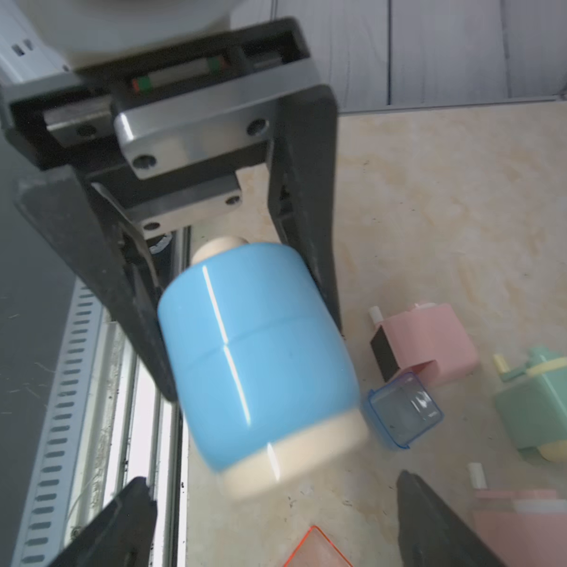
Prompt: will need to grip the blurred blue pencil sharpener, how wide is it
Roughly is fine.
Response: Somewhere near 56 mm.

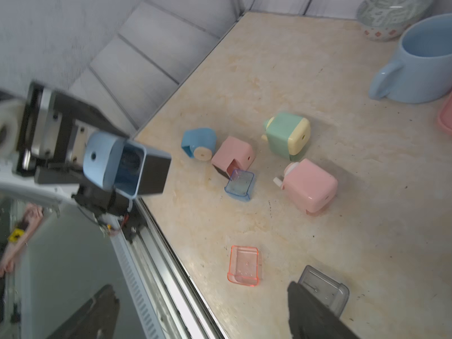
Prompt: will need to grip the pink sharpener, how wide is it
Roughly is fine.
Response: Somewhere near 78 mm.

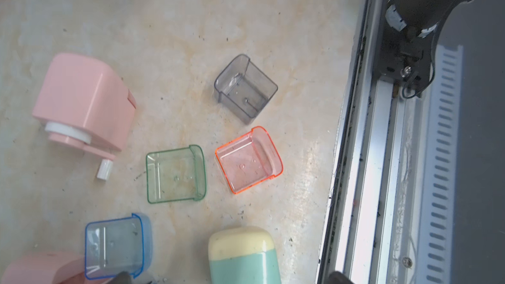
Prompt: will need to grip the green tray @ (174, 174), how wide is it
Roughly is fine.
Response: Somewhere near 66 mm.

